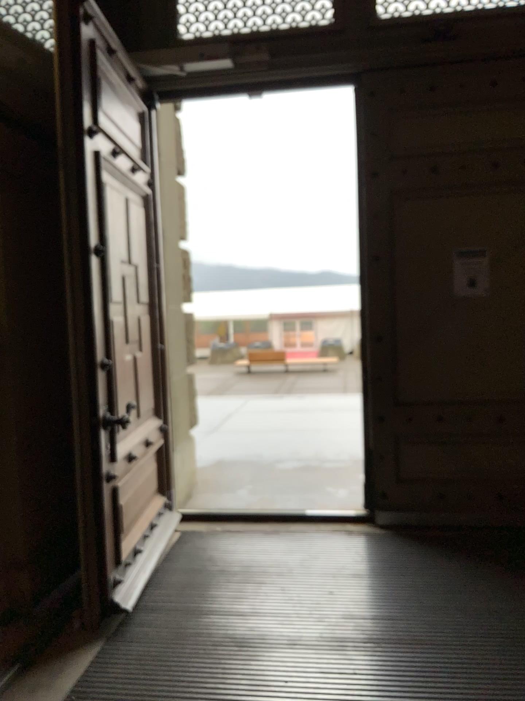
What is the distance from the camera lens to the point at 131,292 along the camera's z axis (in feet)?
11.0

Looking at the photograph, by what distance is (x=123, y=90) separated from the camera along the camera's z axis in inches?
132

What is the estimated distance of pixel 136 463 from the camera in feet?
10.9

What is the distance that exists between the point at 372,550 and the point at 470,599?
0.72m

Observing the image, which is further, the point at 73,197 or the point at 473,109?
the point at 473,109

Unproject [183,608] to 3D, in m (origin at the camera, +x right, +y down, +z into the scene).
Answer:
(-0.39, 1.26, 2.89)

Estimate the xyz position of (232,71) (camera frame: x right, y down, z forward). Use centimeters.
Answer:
(-20, -174, 372)

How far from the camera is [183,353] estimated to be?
477 centimetres

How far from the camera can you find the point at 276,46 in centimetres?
371

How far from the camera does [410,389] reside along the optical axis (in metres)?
3.84

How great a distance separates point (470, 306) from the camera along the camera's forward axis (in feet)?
12.3

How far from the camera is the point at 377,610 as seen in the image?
280 centimetres

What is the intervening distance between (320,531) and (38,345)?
6.83 feet

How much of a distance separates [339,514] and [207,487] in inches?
45.4

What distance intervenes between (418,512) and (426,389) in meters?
0.81

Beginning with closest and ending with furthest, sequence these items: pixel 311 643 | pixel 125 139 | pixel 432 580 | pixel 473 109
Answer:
pixel 311 643 < pixel 432 580 < pixel 125 139 < pixel 473 109

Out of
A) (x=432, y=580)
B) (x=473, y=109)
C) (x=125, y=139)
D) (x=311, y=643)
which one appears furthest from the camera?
(x=473, y=109)

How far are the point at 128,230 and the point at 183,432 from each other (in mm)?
1957

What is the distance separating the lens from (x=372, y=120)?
3.73 metres

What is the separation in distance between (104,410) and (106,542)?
603 mm

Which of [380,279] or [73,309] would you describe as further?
[380,279]

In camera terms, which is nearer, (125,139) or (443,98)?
(125,139)

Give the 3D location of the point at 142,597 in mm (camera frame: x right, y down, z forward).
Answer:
(-614, 1256, 3000)
